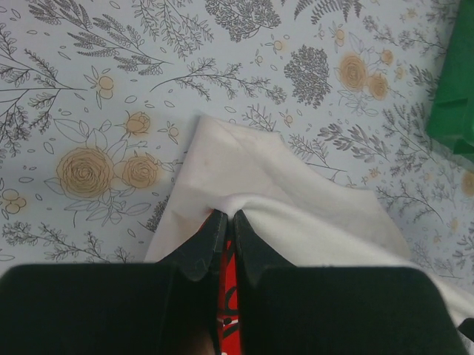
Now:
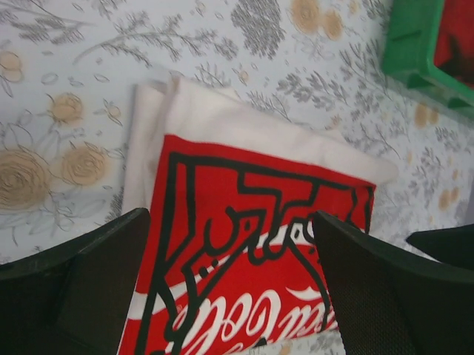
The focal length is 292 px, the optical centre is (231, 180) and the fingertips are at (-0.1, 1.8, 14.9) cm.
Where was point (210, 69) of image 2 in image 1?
[260, 110]
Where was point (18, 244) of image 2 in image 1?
[75, 226]
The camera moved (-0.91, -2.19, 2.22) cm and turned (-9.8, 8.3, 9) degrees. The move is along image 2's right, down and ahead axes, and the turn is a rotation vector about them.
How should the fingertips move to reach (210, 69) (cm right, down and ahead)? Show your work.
Match in image 1: (260, 110)
Lens distortion: small
With the camera's turn undone = (260, 110) rotated by (9.8, -8.3, -9) degrees = (202, 54)
Parallax in y = 54 - 69 = -15 px
Pixels from centre = 54 - 180 = -126 px
Depth = (focal length * move down - pixels from centre * move ahead) / parallax = (292 * (-2.19) - (-126) * 2.22) / (-15) = (-639.48 - (-279.72)) / (-15) = -359.76 / (-15) = 24.0 cm
Right of the camera = (x - centre x) * depth / focal length = (210 - 231) * 24.0 / 292 = -1.7 cm
Down from the camera = (y - centre y) * depth / focal length = (69 - 180) * 24.0 / 292 = -9.1 cm
From the fingertips = (right, down, depth) - fingertips = (-1.7, -9.1, 24.0) - (-0.1, 1.8, 14.9) = (-1.6, -10.9, 9.1) cm
Is that point where the fingertips would close? no
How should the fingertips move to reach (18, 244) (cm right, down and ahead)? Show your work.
Match in image 1: (75, 226)
Lens distortion: small
With the camera's turn undone = (75, 226) rotated by (9.8, -8.3, -9) degrees = (26, 207)
Parallax in y = 207 - 244 = -37 px
Pixels from centre = 207 - 180 = 27 px
Depth = (focal length * move down - pixels from centre * move ahead) / parallax = (292 * (-2.19) - 27 * 2.22) / (-37) = (-639.48 - 59.94) / (-37) = -699.42 / (-37) = 18.9 cm
Right of the camera ≈ -14.0 cm
Down from the camera ≈ 4.2 cm
From the fingertips = (right, down, depth) - fingertips = (-14.0, 4.2, 18.9) - (-0.1, 1.8, 14.9) = (-13.9, 2.4, 4.0) cm
Is that point where the fingertips would close? no
